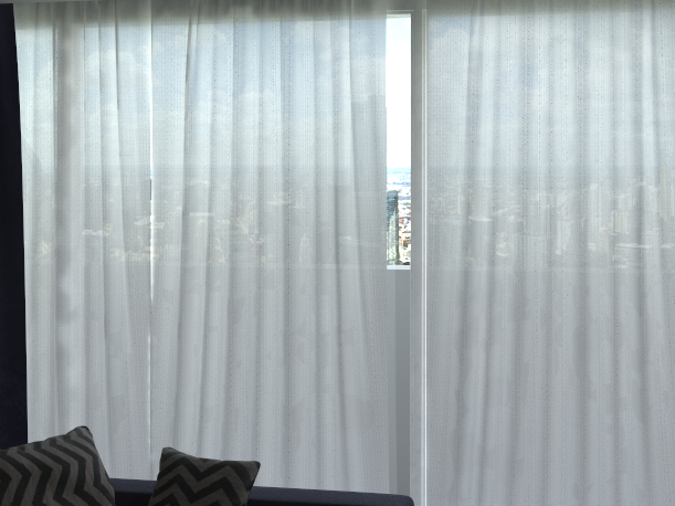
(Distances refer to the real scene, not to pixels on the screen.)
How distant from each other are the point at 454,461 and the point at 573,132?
149 centimetres

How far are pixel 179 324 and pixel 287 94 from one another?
1151 millimetres

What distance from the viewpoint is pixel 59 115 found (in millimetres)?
4578

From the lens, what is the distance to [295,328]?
14.5 feet

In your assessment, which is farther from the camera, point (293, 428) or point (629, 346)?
point (293, 428)

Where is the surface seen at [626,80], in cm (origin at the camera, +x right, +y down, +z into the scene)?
(122, -73, 402)

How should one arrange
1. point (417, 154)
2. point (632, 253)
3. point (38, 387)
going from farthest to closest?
1. point (38, 387)
2. point (417, 154)
3. point (632, 253)

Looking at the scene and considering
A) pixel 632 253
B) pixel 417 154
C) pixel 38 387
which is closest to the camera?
pixel 632 253

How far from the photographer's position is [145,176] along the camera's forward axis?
4.54 metres

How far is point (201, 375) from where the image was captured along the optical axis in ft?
14.9

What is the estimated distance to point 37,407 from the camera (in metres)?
4.74

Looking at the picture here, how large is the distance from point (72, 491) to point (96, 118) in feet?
5.73

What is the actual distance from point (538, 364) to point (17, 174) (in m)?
2.54

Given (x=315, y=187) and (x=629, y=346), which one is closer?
(x=629, y=346)

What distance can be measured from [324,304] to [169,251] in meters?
0.77

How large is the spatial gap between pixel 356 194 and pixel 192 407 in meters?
1.25

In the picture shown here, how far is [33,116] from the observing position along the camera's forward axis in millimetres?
4647

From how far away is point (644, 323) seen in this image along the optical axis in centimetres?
400

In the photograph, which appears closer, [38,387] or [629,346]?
[629,346]

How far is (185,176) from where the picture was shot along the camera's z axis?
4441mm

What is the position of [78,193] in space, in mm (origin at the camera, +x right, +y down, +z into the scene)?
(-1220, -283, 4671)

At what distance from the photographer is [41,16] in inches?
182

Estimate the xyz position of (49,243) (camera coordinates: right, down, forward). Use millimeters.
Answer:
(-1368, -49, 4719)
